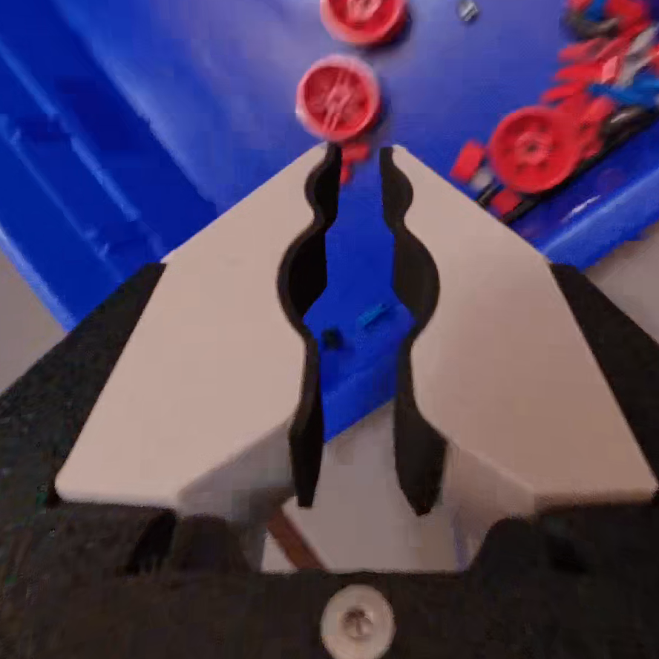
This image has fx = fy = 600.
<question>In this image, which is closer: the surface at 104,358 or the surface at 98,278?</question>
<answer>the surface at 104,358</answer>
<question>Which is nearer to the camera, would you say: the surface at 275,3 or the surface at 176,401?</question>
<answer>the surface at 176,401</answer>
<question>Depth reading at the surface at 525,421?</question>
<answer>7.4 cm</answer>
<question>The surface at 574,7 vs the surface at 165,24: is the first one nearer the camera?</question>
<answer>yes</answer>
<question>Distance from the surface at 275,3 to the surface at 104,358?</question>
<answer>19.9 cm</answer>
